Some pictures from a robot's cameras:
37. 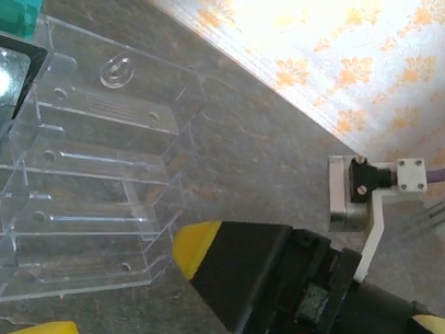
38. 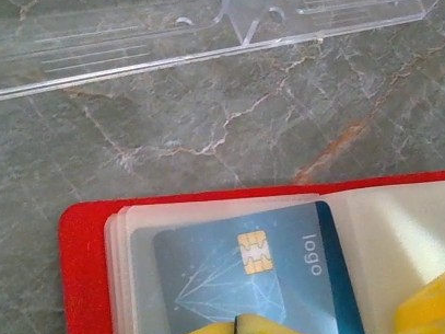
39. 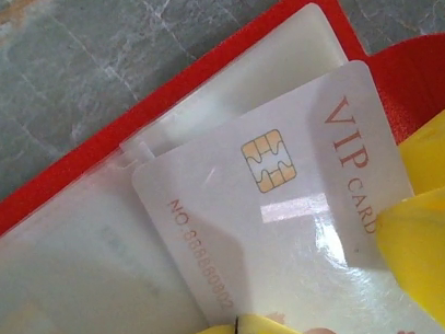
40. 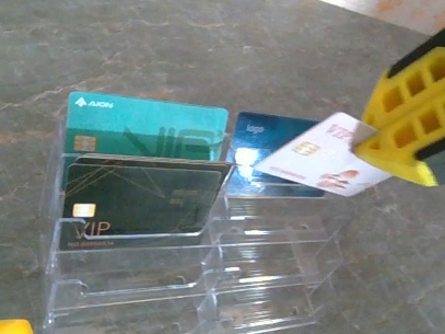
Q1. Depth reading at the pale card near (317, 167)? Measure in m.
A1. 0.223 m.

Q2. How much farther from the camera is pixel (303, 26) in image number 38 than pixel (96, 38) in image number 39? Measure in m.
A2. 0.069 m.

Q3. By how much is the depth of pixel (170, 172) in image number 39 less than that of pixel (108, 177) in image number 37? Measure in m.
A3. 0.228 m.

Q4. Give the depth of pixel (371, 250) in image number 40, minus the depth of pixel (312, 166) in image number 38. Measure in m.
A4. 0.258 m.

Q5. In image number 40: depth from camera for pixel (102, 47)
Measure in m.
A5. 0.409 m.

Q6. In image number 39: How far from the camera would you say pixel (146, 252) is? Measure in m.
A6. 0.085 m.

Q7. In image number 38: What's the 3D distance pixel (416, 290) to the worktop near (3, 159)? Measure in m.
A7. 0.124 m.

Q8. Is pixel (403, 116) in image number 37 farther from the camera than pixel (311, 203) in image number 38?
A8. Yep.

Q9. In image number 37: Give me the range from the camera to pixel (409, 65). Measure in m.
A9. 0.629 m.

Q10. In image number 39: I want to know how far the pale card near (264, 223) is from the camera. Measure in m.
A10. 0.090 m.

